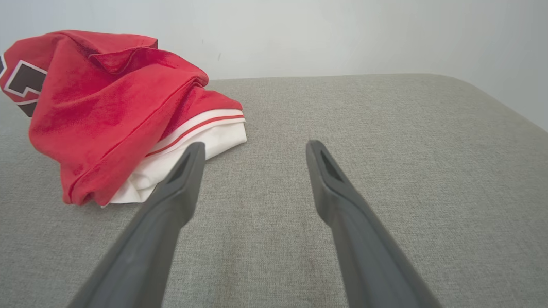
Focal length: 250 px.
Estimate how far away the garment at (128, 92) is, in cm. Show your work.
Actual size: about 16.5 cm
Edges: (35, 148), (184, 60)
Size in pixels = sqrt((184 - 35)^2 + (148 - 60)^2) = 173 px
Distance = focal length * actual size / size in pixels = 250 * 16.5 / 173 = 23.8 cm
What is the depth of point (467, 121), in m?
0.297
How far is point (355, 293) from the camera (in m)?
0.063
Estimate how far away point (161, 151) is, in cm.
23.3
